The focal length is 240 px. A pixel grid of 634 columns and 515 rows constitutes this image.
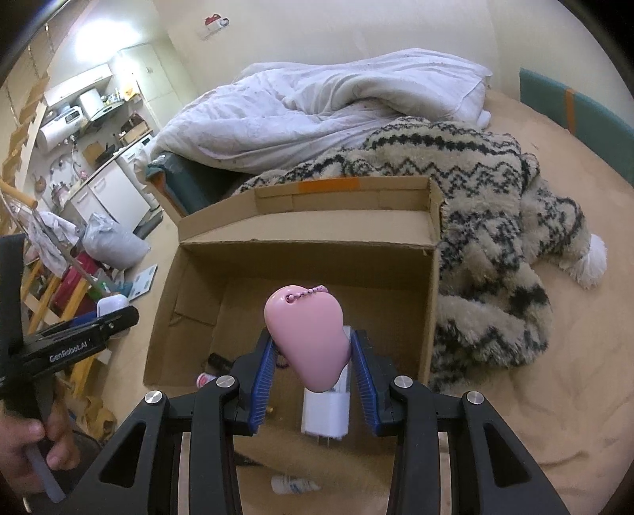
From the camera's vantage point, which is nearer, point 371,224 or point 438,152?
point 371,224

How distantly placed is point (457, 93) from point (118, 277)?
2421 millimetres

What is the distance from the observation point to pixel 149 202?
2.267 m

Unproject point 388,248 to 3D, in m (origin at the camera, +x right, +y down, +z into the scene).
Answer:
(0.055, -0.020, 0.175)

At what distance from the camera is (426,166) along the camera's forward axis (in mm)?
321

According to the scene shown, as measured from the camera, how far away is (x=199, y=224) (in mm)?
298

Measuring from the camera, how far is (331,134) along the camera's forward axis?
0.507 meters

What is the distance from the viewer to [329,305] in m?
0.117

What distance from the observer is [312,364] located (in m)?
0.108

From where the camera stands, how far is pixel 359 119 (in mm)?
512

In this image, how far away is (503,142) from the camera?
0.969ft

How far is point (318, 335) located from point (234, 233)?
0.609 ft

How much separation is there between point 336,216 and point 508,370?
27.9 cm

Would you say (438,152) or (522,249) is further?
(438,152)

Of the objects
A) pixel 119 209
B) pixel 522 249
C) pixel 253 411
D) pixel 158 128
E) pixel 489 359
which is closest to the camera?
pixel 253 411

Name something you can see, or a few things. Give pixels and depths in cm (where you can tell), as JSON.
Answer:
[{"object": "pink keychain gadget", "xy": [308, 337], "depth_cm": 11.0}, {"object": "open cardboard box", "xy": [434, 285], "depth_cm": 15.1}, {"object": "beige-sheeted bed", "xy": [555, 376]}, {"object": "white charger", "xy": [325, 415], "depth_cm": 19.3}]

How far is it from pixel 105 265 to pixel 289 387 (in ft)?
7.152

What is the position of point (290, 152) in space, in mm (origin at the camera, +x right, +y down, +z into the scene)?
(-58, -284, 512)
